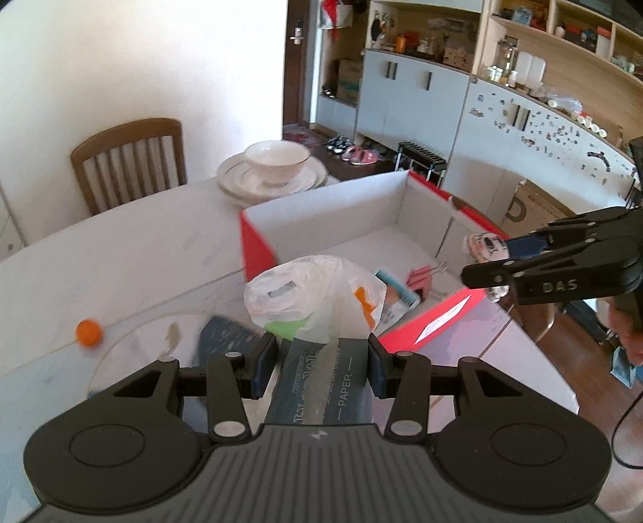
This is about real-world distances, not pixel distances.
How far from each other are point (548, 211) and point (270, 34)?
1625 mm

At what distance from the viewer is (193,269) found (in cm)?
40.2

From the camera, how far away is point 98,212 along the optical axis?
945 mm

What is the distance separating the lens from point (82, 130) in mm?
754

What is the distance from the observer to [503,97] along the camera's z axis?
4.408 feet

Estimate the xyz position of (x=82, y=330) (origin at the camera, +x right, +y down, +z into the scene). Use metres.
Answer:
(-0.284, 0.074, 0.276)

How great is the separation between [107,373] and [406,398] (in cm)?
34.5

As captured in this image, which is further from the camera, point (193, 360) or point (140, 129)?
point (140, 129)

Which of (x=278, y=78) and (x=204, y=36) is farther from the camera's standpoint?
(x=278, y=78)

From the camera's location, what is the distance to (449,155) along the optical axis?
1.860m

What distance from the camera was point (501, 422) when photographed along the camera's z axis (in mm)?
54

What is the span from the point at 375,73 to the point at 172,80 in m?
1.792

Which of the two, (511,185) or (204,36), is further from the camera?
(511,185)

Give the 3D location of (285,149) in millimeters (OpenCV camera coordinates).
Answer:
(-59, -214, 514)

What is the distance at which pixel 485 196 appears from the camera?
1.746 metres

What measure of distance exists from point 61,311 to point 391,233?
0.543 m

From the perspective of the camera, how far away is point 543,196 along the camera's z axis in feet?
4.421

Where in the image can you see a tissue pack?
(326, 386)
